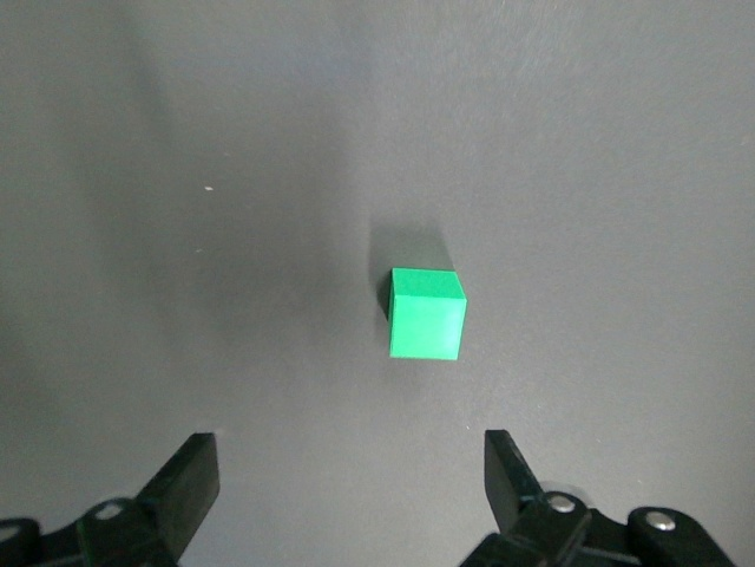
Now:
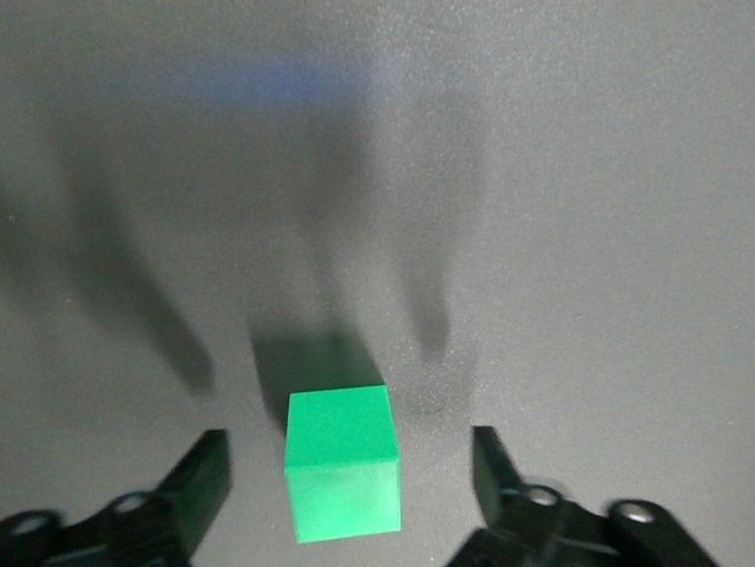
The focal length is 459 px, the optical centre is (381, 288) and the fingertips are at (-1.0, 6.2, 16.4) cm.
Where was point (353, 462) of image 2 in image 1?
[437, 298]
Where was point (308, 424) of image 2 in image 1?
[406, 280]
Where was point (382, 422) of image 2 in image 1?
[454, 284]
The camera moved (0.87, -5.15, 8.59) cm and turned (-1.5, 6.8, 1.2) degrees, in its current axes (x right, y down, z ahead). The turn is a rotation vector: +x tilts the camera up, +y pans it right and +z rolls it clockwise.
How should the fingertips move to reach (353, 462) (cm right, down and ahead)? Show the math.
Same point in image 1: (437, 298)
Lens distortion: small
Corrected for the turn = (437, 298) rotated by (1.5, -6.8, -1.2) degrees = (382, 285)
Disparity in y = 285 - 462 = -177 px
Pixels from centre = 285 - 288 = -3 px
Depth = (focal length × move down - pixels from centre × move ahead) / disparity = (459 × (-5.15) - (-3) × 8.59) / (-177) = (-2363.85 - (-25.77)) / (-177) = -2338.08 / (-177) = 13.2 cm
Right of the camera = (x - centre x) × depth / focal length = (353 - 381) × 13.2 / 459 = -0.8 cm
Down from the camera = (y - centre y) × depth / focal length = (462 - 288) × 13.2 / 459 = 5.0 cm
Offset = (right, down, depth) - fingertips = (-0.8, 5.0, 13.2) - (-1.0, 6.2, 16.4) = (0.2, -1.2, -3.2) cm
Is that point where the fingertips would close? maybe
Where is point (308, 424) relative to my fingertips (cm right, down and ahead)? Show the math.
Same point in image 1: (406, 280)
Lens distortion: small
Corrected for the turn = (406, 280) rotated by (1.5, -6.8, -1.2) degrees = (351, 268)
Disparity in y = 268 - 424 = -156 px
Pixels from centre = 268 - 288 = -20 px
Depth = (focal length × move down - pixels from centre × move ahead) / disparity = (459 × (-5.15) - (-20) × 8.59) / (-156) = (-2363.85 - (-171.8)) / (-156) = -2192.05 / (-156) = 14.1 cm
Right of the camera = (x - centre x) × depth / focal length = (308 - 381) × 14.1 / 459 = -2.2 cm
Down from the camera = (y - centre y) × depth / focal length = (424 - 288) × 14.1 / 459 = 4.2 cm
Offset = (right, down, depth) - fingertips = (-2.2, 4.2, 14.1) - (-1.0, 6.2, 16.4) = (-1.2, -2.0, -2.3) cm
Is that point where the fingertips would close? no
